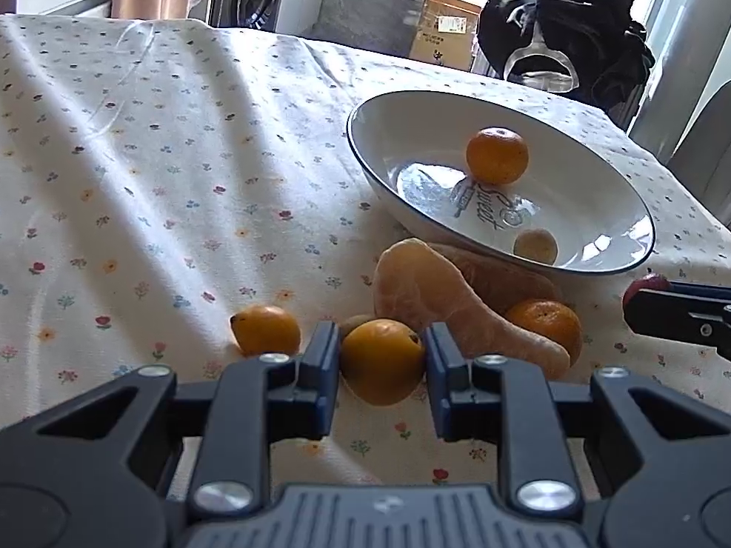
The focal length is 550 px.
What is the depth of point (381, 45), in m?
2.873
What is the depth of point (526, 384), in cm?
9.1
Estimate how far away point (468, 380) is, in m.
0.106
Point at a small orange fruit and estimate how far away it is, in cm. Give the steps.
Location: (261, 326)
Opposite edges: (232, 331), (299, 329)
Apparent span = √((299 - 232)² + (331 - 329)²) = 67 px
True span ≈ 2.7 cm
Distance = focal length · true span / apparent span = 550 · 2.7 / 67 = 22.2 cm
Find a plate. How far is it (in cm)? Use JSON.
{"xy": [409, 140], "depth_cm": 38.1}
